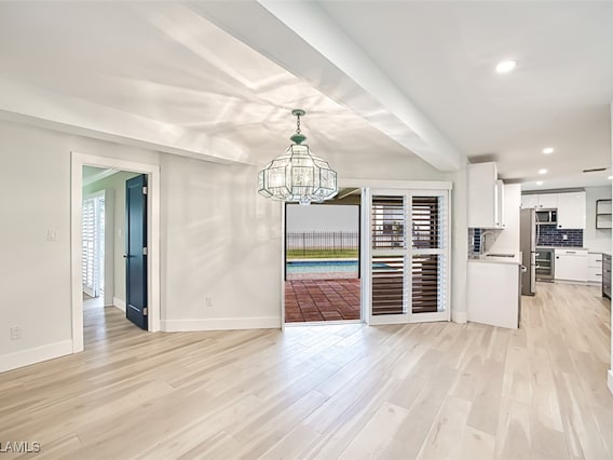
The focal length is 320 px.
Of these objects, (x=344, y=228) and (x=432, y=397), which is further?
(x=344, y=228)

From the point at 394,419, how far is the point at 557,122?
3.00 metres

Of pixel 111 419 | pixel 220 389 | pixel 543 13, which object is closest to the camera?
pixel 543 13

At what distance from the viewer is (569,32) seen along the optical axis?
5.55ft

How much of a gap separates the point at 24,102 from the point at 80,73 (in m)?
0.59

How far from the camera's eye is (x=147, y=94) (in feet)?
8.42

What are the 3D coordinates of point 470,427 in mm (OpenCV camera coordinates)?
(1085, 1304, 2125)

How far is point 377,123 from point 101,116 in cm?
235

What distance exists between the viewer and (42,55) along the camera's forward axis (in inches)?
80.0

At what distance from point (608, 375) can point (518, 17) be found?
2.93m

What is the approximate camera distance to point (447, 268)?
4565mm

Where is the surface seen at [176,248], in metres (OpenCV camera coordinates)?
(-1.64, 0.24, 4.12)

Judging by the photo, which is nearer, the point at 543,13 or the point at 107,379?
the point at 543,13

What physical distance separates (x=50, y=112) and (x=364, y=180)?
133 inches

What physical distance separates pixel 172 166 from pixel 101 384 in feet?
8.21

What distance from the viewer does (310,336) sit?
3947 mm

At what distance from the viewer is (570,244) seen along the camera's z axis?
298 inches

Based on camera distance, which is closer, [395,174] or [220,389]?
[220,389]

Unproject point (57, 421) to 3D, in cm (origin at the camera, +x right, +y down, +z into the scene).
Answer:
(-168, 130, 221)

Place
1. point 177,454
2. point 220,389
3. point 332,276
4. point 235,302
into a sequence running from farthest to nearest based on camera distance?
point 332,276 → point 235,302 → point 220,389 → point 177,454

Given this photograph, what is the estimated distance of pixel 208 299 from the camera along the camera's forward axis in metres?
4.20

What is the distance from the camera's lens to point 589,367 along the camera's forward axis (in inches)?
118

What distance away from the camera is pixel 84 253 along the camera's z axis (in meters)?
6.79
